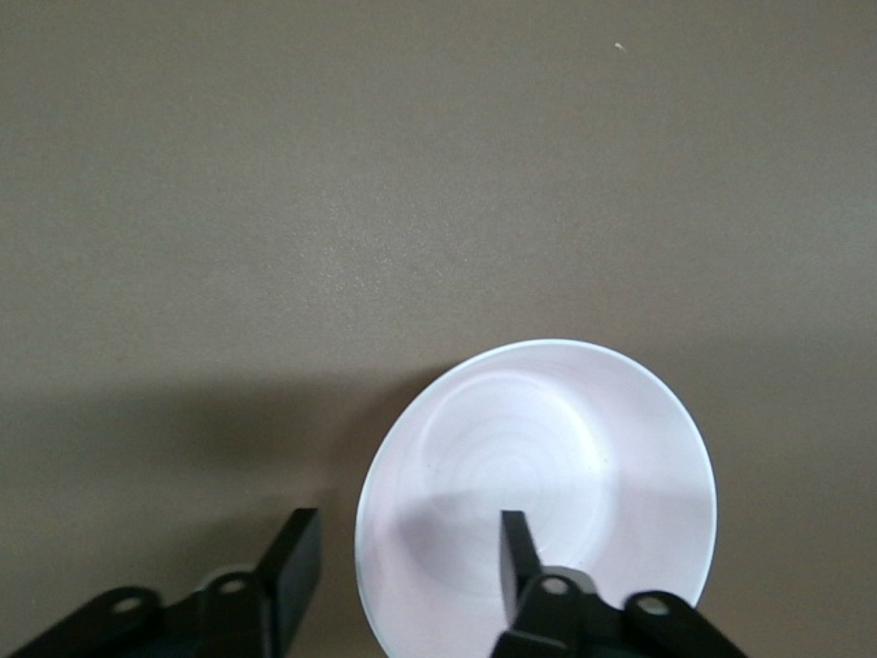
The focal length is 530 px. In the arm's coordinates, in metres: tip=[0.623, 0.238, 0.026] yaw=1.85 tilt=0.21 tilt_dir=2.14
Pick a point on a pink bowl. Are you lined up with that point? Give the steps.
Pink bowl: at (548, 451)
Spot straight below the gripper: (400, 508)
Error right in the picture ≈ 0.058 m
Error up in the picture ≈ 0.015 m
Picture right, in the arm's axes = (cos(yaw), sin(yaw)) = (cos(1.85), sin(1.85)) = (-0.276, 0.961)
Picture up, in the arm's axes = (-sin(yaw), cos(yaw)) = (-0.961, -0.276)
Move = error right × picture right + error up × picture up = 0.058 × (-0.276, 0.961) + 0.015 × (-0.961, -0.276) = (-0.030, 0.052) m
New position = tip + move = (0.623, 0.238) + (-0.030, 0.052) = (0.593, 0.290) m
Distance to move = √((-0.030)² + 0.052²) = 0.060 m
Lined up (within 0.02 m)? 0.060 ≥ 0.02, so no
